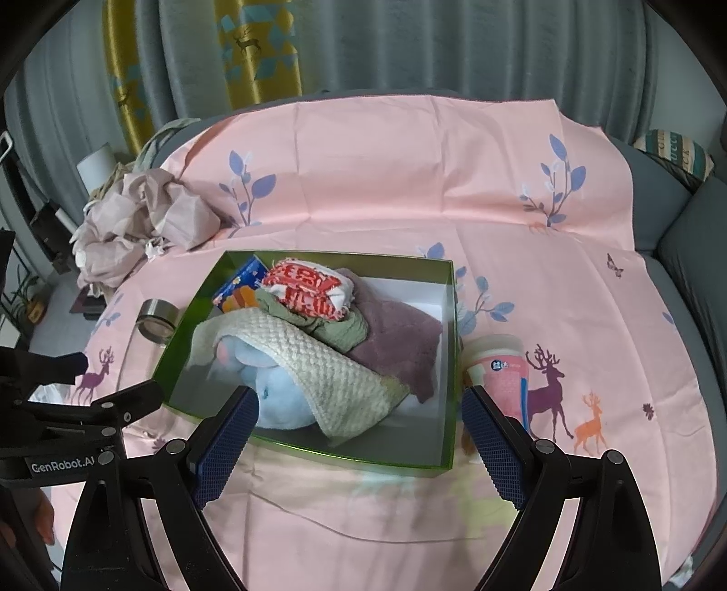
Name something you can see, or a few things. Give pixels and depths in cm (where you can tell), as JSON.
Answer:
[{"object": "green cloth", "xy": [336, 329], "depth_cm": 22.2}, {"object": "green box", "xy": [448, 363]}, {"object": "purple towel", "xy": [400, 336], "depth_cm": 25.4}, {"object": "cream knit cloth", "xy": [331, 377], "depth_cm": 18.4}, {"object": "pink sheet", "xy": [409, 191], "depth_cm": 45.3}, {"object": "pink cup", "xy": [502, 368], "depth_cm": 20.8}]

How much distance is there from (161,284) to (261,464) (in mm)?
345

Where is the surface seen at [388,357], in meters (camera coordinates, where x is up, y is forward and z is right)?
(-0.038, 0.230, 0.023)

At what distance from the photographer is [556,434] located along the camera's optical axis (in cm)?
21.0

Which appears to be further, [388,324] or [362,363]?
[388,324]

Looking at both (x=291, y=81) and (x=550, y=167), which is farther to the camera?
(x=291, y=81)

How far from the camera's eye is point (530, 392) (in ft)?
0.803

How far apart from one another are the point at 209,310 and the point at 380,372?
0.212m

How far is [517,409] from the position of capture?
19.0 cm

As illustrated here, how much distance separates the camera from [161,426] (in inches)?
9.55

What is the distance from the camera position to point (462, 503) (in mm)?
188

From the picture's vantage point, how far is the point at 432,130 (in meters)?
0.389

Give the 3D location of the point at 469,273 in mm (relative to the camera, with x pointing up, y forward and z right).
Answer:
(50, 354, 145)

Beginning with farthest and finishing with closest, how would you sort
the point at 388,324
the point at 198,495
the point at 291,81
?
the point at 291,81 > the point at 388,324 > the point at 198,495

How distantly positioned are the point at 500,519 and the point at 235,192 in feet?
2.002

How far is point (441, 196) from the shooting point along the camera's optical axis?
0.456 metres

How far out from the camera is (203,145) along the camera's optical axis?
0.407 meters

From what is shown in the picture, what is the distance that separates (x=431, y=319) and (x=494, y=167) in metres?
0.320
